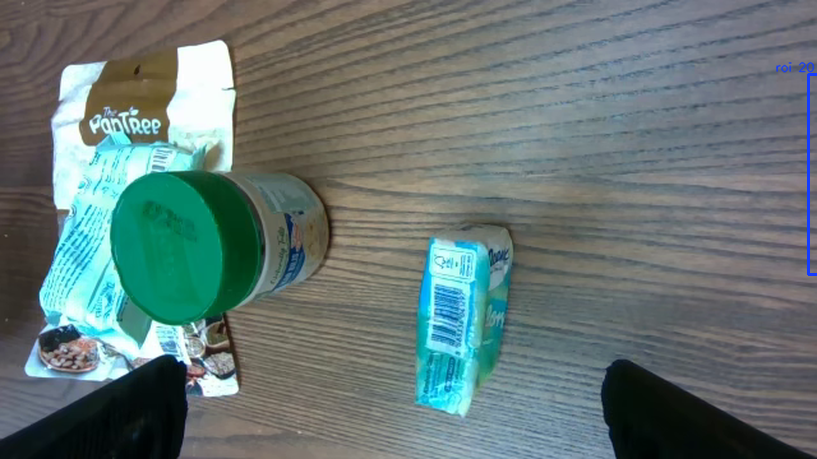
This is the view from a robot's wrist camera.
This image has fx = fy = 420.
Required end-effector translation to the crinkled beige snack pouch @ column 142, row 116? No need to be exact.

Left: 170 millimeters / up: 27 millimeters / forward: 196 millimeters

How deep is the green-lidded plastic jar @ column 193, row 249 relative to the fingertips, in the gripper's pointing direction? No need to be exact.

77 millimeters

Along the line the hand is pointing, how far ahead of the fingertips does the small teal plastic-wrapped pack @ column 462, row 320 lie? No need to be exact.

63 millimeters

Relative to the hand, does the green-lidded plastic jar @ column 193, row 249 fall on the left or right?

Left

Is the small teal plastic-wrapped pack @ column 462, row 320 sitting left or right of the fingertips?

Right

